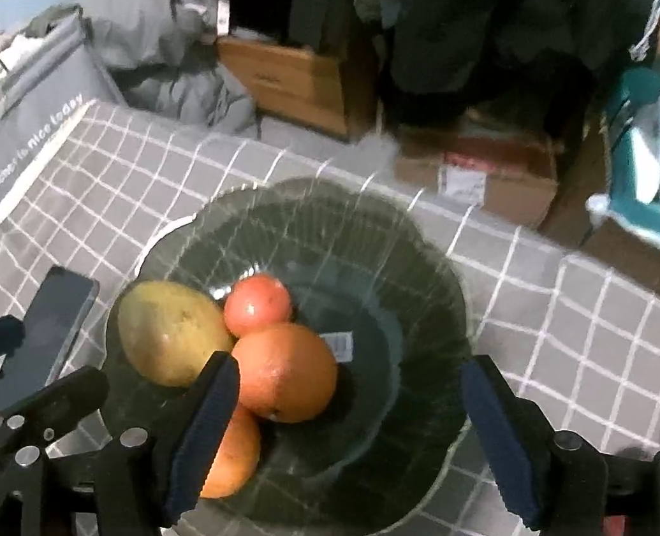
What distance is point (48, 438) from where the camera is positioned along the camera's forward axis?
99 mm

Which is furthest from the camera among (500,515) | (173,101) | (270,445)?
(173,101)

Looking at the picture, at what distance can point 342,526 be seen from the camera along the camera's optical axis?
0.657ft

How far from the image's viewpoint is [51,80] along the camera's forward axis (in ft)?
1.225

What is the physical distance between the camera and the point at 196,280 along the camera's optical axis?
0.938ft

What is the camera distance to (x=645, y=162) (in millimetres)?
346

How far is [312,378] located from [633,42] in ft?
1.593

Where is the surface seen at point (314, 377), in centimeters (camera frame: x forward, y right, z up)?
(20.7, -0.9, -5.9)

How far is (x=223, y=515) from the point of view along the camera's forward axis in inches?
8.56

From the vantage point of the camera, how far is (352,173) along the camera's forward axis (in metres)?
0.309

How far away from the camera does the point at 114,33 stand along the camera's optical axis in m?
0.538

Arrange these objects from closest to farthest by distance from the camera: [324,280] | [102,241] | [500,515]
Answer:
1. [500,515]
2. [324,280]
3. [102,241]

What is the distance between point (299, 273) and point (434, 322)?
109mm

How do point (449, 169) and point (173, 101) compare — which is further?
point (173, 101)

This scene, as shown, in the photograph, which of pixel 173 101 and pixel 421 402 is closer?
pixel 421 402

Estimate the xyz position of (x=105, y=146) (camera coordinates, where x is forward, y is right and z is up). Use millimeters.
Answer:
(384, -259, 138)

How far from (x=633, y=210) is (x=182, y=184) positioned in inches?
17.44

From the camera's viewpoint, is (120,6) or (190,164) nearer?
(190,164)

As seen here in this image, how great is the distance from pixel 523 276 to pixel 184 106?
72.3 centimetres

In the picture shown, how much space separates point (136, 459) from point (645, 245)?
464mm

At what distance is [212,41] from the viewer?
744mm

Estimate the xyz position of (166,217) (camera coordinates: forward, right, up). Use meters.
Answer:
(0.338, -0.150, 0.046)

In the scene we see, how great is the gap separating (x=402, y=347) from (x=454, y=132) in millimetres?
542
